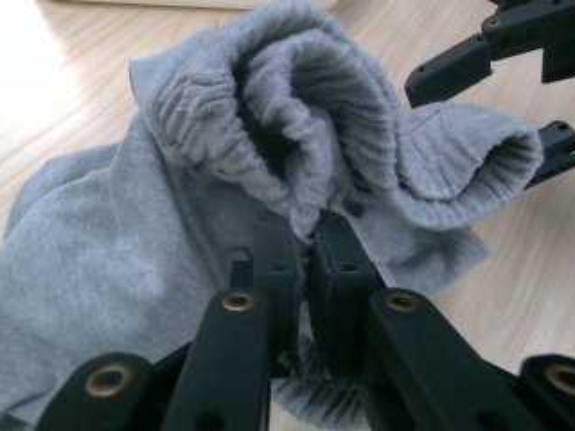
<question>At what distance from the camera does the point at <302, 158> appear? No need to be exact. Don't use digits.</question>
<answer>Eleven centimetres.</answer>
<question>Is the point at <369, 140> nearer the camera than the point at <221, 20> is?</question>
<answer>Yes.</answer>
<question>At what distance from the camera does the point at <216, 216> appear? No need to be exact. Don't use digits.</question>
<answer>Fifteen centimetres.</answer>
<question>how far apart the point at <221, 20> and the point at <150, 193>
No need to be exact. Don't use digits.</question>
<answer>Twenty-three centimetres.</answer>
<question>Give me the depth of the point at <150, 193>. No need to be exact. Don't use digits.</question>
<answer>Fourteen centimetres.</answer>
